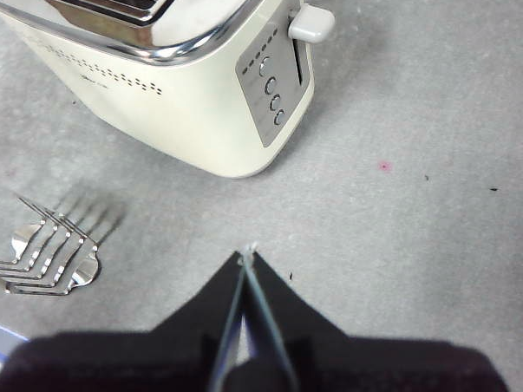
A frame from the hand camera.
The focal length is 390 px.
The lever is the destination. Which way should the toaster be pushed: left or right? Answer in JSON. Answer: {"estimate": "right"}
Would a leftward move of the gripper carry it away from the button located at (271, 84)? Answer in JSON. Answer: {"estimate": true}
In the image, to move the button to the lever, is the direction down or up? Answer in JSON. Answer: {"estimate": "up"}
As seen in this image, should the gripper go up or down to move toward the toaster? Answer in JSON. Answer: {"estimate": "up"}
